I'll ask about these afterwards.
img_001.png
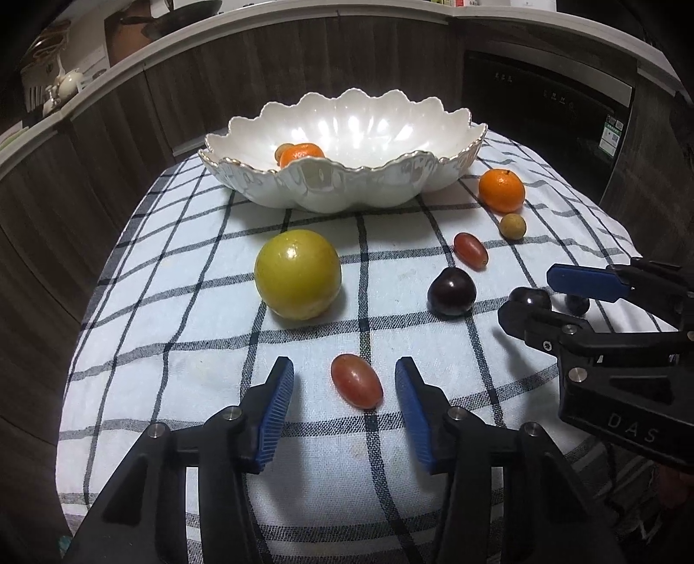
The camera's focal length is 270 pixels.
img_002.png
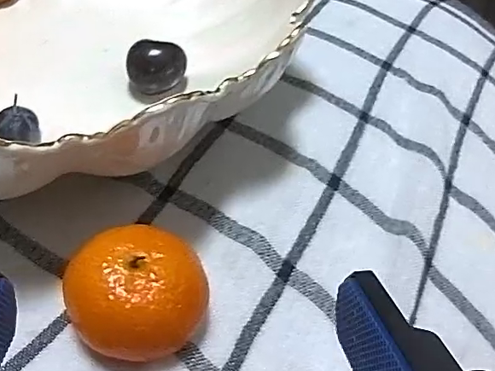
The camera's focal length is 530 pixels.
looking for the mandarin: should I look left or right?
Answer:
left
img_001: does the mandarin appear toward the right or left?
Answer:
right
